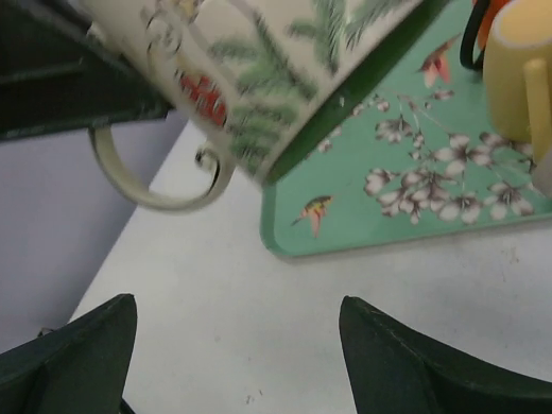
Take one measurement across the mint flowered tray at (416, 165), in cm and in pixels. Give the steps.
Actual size ≈ 25.0 cm
Edges: (276, 253), (488, 123)
Size in the image = √((488 - 276)² + (253 - 123)²) = 249 px
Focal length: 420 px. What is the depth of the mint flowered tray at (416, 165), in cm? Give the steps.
Distance = focal length × actual size / size in the image = 420 × 25.0 / 249 = 42.2 cm
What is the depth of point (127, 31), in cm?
14.7
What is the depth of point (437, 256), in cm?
38.6
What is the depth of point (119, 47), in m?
0.162
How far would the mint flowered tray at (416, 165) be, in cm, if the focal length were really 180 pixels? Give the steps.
Distance = focal length × actual size / size in the image = 180 × 25.0 / 249 = 18.1 cm
